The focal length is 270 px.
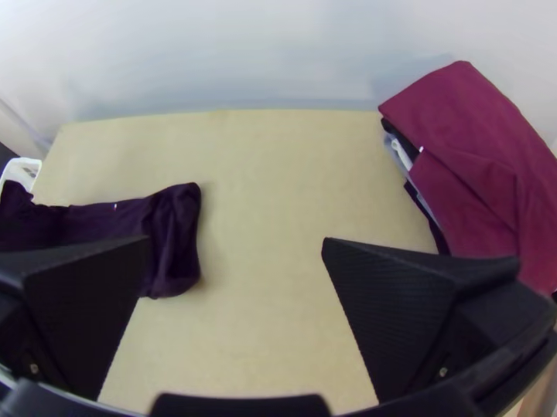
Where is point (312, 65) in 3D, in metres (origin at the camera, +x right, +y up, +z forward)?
(0.067, 0.248, 0.415)

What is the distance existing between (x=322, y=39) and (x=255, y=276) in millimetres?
376

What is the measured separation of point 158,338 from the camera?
1.112 ft

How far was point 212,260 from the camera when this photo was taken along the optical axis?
1.224ft

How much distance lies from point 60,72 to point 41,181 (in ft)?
1.06

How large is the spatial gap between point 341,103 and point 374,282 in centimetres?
48.0

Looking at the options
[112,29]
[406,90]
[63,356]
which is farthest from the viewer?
[112,29]

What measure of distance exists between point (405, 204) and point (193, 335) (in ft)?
1.15

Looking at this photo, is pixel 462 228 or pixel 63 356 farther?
pixel 462 228

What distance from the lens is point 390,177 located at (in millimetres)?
368

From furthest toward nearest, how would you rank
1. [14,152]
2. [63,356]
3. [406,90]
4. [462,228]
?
[14,152], [406,90], [462,228], [63,356]

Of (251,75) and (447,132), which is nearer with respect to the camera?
(447,132)

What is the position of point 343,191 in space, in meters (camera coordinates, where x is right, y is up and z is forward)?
(0.093, 0.022, 0.375)

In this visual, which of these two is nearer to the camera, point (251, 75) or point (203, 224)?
point (203, 224)

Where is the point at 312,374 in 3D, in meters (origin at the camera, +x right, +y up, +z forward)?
(0.050, -0.215, 0.292)

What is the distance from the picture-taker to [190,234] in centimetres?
38.6

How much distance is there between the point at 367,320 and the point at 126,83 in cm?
64.6

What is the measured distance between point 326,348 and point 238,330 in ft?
0.39

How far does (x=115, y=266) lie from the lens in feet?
0.23

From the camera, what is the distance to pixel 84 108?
58.6cm

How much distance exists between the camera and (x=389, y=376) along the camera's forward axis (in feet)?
0.22

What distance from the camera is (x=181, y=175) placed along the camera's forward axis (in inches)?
17.27

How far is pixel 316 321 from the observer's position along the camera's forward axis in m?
0.32
